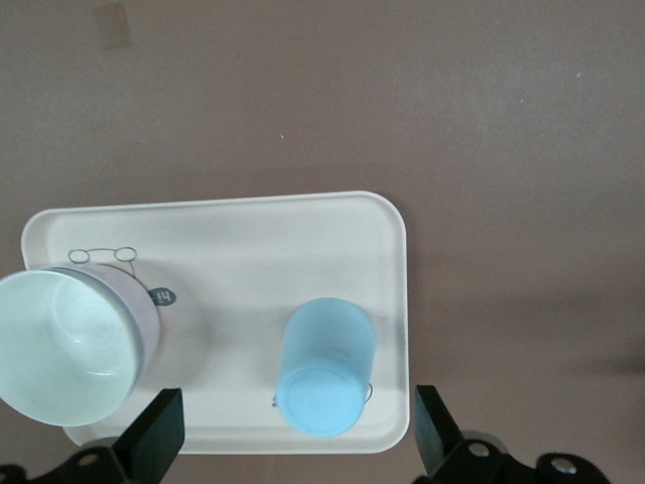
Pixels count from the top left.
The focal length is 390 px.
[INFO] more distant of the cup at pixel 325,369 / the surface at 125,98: The surface at 125,98.
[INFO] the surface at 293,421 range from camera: 0.237 meters.
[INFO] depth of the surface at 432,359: 0.317 meters.
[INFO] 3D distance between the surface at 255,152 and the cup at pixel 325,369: 0.165 meters.
